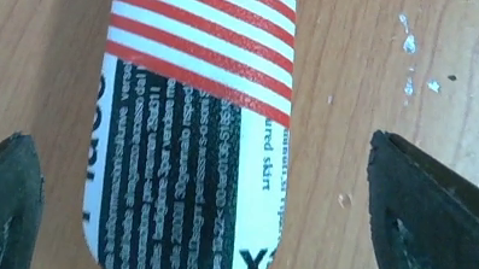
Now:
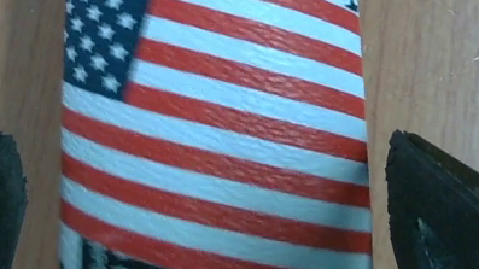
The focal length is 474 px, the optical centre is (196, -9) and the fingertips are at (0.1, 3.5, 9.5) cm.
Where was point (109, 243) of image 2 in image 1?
[135, 60]
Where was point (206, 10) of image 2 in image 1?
out of view
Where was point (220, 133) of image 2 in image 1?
[209, 8]
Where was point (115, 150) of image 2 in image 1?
[145, 10]
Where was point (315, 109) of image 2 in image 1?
[266, 7]
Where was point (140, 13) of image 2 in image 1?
out of view
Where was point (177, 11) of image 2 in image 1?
out of view
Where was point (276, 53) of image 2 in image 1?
out of view
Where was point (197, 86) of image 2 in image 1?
out of view
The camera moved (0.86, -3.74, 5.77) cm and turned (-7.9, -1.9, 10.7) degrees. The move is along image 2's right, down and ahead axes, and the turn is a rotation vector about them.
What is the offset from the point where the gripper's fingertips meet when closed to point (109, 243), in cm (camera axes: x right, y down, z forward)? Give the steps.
Same point in image 1: (135, 60)
Lens distortion: small
Without the rotation = (135, 60) rotated by (7.9, 1.9, -10.7) degrees = (159, 3)
Shift in y = 3 - 243 = -240 px
Pixels from centre = 3 - (-9) = 12 px
Depth = (focal length * move down - pixels from centre * move ahead) / shift = (474 * (-3.74) - 12 * 5.77) / (-240) = (-1772.76 - 69.24) / (-240) = -1842 / (-240) = 7.7 cm
Right of the camera = (x - centre x) * depth / focal length = (109 - 196) * 7.7 / 474 = -1.4 cm
Down from the camera = (y - centre y) * depth / focal length = (243 - (-9)) * 7.7 / 474 = 4.1 cm
Offset = (right, down, depth) - fingertips = (-1.4, 4.1, 7.7) - (0.1, 3.5, 9.5) = (-1.5, 0.6, -1.8) cm
Between the fingers? yes
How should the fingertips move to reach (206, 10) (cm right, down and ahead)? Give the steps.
Same point in image 1: out of view, so can't triangulate
Estimated depth ≈ 8.3 cm
Right of the camera = (x - centre x) * depth / focal length = (206 - 196) * 8.3 / 474 = 0.2 cm
Down from the camera = (y - centre y) * depth / focal length = (10 - (-9)) * 8.3 / 474 = 0.3 cm
Offset = (right, down, depth) - fingertips = (0.2, 0.3, 8.3) - (0.1, 3.5, 9.5) = (0.1, -3.2, -1.2) cm
Between the fingers? no
